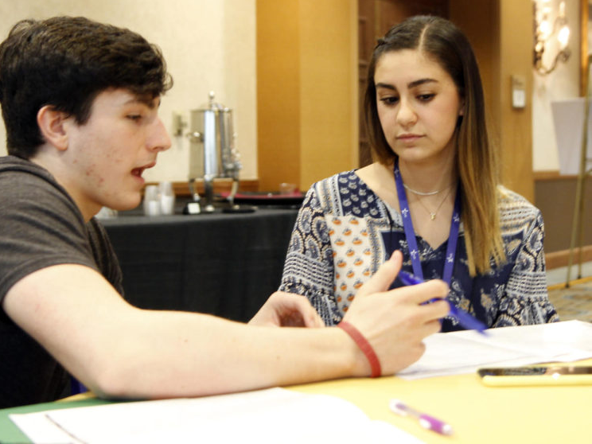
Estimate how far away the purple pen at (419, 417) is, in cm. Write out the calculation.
Opposite edges: (389, 403), (452, 433)
True size across the line of sight ~ 7.4 cm
Size in pixels = sqrt((452 - 389)**2 + (433 - 403)**2) = 70 px
Focal length ~ 750 px
Depth = focal length * true size / size in pixels = 750 * 7.4 / 70 = 79.3 cm
